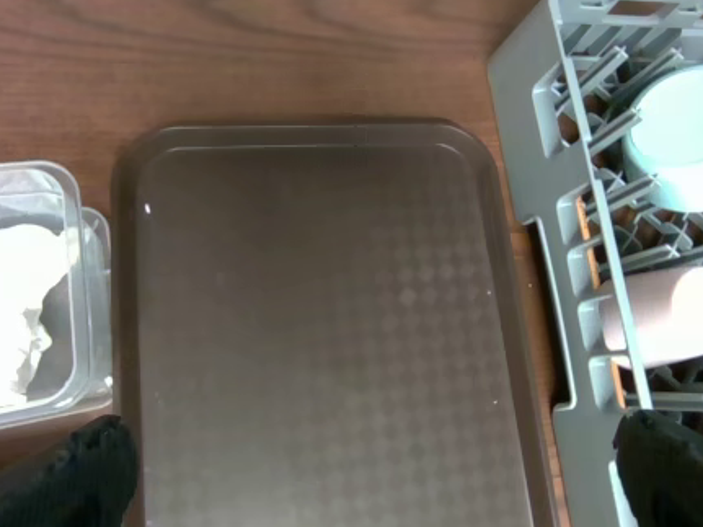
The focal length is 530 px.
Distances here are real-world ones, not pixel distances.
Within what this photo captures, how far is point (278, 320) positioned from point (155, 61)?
229mm

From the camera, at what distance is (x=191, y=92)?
42.2cm

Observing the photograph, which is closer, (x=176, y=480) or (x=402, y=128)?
(x=176, y=480)

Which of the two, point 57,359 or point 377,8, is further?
point 377,8

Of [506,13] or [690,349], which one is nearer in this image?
[690,349]

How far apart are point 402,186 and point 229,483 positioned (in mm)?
256

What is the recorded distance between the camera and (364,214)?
0.424 metres

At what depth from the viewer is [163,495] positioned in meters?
0.354

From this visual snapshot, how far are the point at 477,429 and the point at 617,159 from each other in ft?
0.847

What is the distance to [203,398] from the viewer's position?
0.372 m

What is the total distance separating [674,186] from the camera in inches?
15.59

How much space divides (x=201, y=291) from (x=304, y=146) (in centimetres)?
14.0

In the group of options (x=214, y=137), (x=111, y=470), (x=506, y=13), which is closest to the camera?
(x=111, y=470)

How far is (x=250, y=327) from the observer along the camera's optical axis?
1.276 ft

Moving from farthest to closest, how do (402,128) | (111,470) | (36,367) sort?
(402,128) > (36,367) > (111,470)

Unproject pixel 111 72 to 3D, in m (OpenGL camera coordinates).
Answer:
(-0.186, 0.148, -0.414)

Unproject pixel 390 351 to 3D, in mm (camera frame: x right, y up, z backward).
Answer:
(30, -67, -403)

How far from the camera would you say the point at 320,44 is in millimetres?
453

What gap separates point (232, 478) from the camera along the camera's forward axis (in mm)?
364

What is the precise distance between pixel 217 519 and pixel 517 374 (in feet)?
0.796

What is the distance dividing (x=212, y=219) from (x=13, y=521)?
0.345 m

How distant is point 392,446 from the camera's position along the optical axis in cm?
38.8

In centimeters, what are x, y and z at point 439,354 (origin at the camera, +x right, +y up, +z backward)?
(6.8, -7.0, -40.9)
